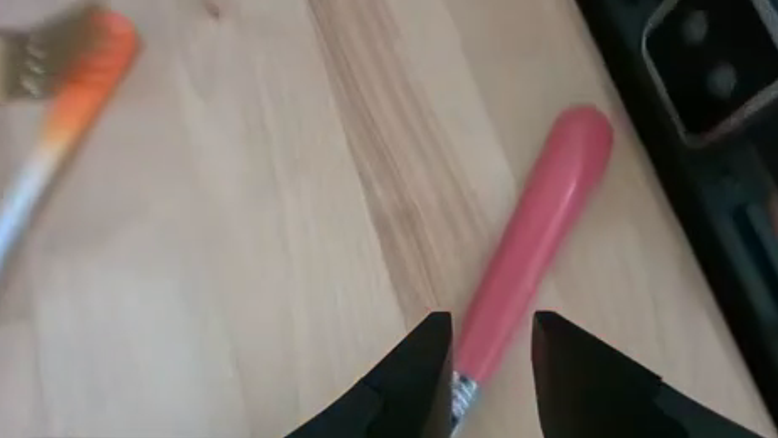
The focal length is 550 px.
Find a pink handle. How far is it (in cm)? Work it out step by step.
Location: (566, 172)
Edges: (505, 231), (554, 253)
Span in the image = √((554 − 505)² + (253 − 231)²) = 54 px
Real span ≈ 1.6 cm
Depth = focal length × real span ÷ span in the image = 550 × 1.6 ÷ 54 = 16.3 cm
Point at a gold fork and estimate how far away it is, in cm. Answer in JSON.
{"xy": [9, 64], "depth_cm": 16.3}
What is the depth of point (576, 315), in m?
0.16
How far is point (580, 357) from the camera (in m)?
0.08
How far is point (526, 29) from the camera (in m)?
0.19
